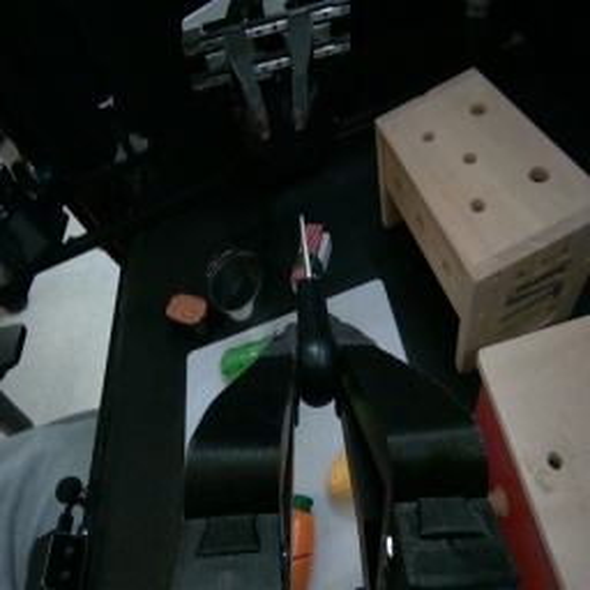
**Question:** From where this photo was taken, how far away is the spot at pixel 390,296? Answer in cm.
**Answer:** 47.2

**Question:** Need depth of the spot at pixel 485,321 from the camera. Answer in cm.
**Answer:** 34.1

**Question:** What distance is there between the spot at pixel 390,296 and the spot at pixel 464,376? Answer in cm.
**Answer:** 11.8

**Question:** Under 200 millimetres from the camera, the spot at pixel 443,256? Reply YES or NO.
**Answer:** NO

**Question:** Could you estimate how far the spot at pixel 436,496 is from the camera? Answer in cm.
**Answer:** 7.2

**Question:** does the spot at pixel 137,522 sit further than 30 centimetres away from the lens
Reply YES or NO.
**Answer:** YES

